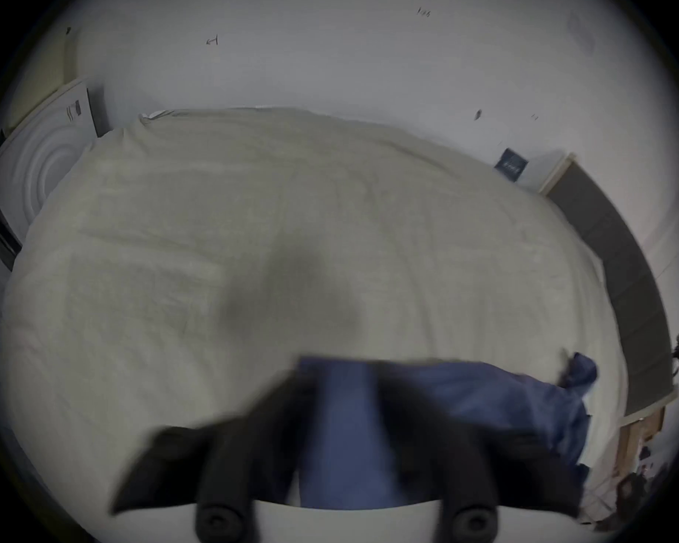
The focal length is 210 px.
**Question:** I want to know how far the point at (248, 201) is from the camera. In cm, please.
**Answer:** 23.4 cm

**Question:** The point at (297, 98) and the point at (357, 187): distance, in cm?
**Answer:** 53.5 cm

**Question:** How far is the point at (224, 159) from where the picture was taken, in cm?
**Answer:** 26.7 cm

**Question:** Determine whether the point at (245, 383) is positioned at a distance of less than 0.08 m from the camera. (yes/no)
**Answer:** No

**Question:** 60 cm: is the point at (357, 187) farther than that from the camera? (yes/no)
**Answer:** No

